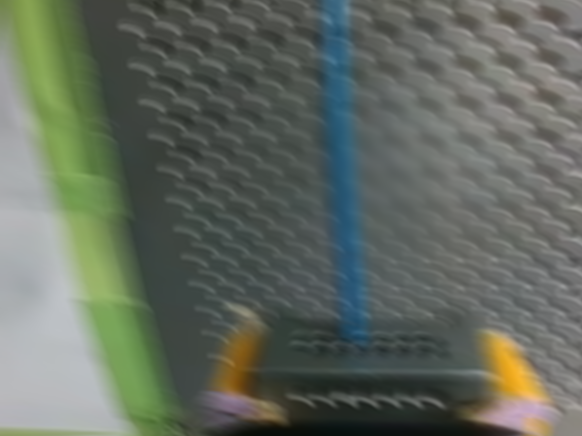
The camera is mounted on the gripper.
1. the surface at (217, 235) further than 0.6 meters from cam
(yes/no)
no
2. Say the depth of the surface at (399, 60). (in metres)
0.340
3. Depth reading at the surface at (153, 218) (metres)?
0.420
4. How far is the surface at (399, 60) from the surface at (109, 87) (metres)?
0.161
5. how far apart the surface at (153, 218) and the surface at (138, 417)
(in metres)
0.177
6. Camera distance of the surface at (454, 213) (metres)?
0.373
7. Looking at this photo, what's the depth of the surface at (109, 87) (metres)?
0.385
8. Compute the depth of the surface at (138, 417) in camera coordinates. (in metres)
0.510
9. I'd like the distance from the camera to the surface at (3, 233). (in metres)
0.455
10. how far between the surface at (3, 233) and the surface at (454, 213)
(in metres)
0.289
